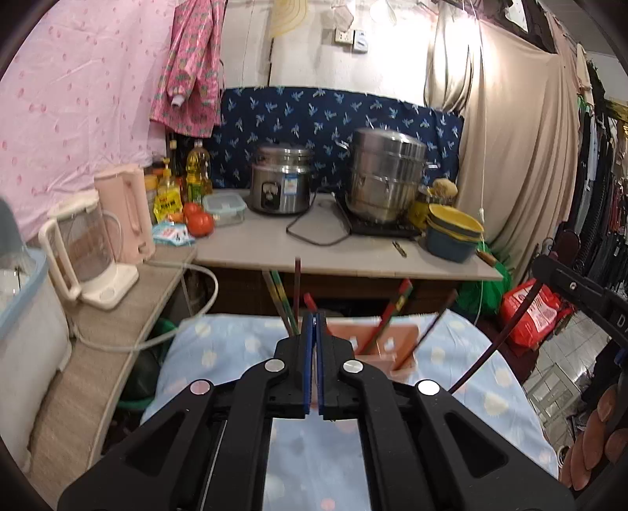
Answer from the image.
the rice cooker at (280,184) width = 225 mm
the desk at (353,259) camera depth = 708 mm
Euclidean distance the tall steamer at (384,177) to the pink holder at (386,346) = 576 mm
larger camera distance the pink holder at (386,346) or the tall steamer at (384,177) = the tall steamer
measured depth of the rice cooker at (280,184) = 826 mm
